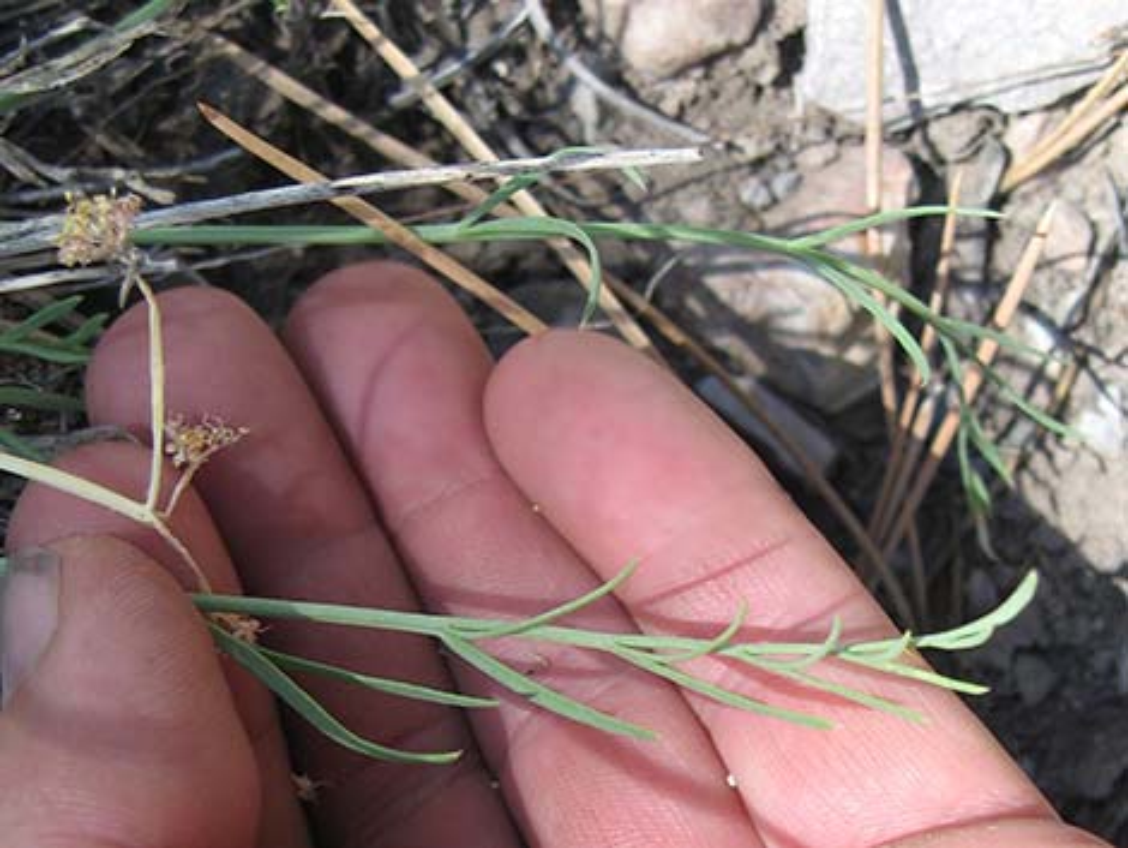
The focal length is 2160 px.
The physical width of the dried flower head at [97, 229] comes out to 1.1 cm.
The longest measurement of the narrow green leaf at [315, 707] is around 3.2 cm.
